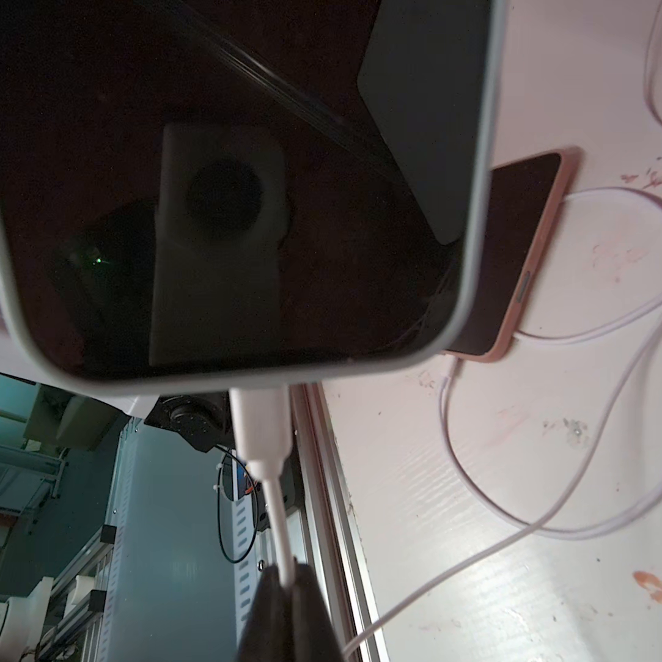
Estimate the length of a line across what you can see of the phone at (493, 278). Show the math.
Actual size ≈ 15.0 cm
Endpoints: (464, 358), (540, 154)
Size in the image = √((540 - 464)² + (358 - 154)²) = 218 px
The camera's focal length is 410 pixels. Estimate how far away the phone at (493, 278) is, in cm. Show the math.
Depth = focal length · actual size / size in the image = 410 · 15.0 / 218 = 28.2 cm
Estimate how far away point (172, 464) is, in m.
0.68
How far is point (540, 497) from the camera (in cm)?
23.4
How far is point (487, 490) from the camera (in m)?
0.26
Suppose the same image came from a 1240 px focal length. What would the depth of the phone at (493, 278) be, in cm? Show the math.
Depth = focal length · actual size / size in the image = 1240 · 15.0 / 218 = 85.3 cm
